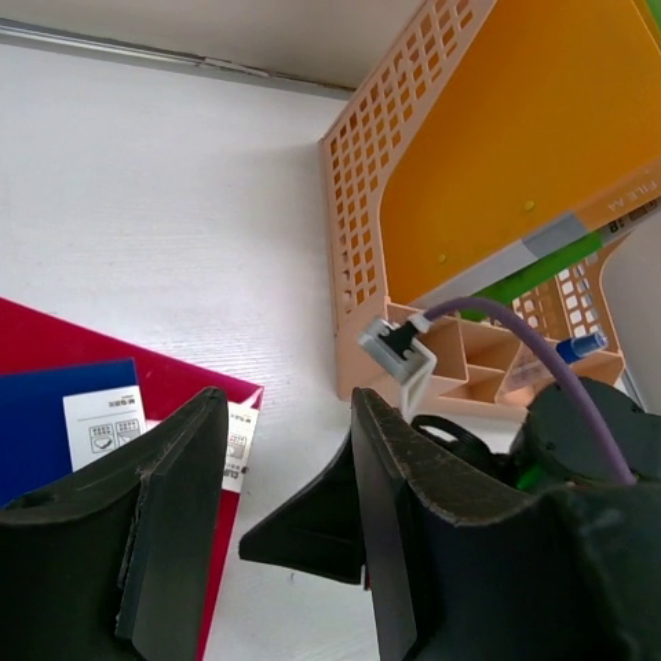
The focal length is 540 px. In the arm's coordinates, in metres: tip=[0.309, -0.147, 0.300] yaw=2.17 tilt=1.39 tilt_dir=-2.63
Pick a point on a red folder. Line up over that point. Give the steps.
Red folder: pixel (29, 336)
Going straight down, the gripper lands at: (121, 528)
Error right in the picture ≈ -0.084 m
Error up in the picture ≈ 0.122 m
Picture right, in the arm's axes = (cos(yaw), sin(yaw)) = (cos(2.17), sin(2.17)) = (-0.564, 0.826)
Picture up, in the arm's axes = (-sin(yaw), cos(yaw)) = (-0.826, -0.564)
Move = error right × picture right + error up × picture up = -0.084 × (-0.564, 0.826) + 0.122 × (-0.826, -0.564) = (-0.053, -0.138) m
New position = tip + move = (0.309, -0.147) + (-0.053, -0.138) = (0.256, -0.285) m
Length of the move = √((-0.053)² + (-0.138)²) = 0.148 m
Lined up before the move (within 0.02 m)? 0.148 ≥ 0.02, so no
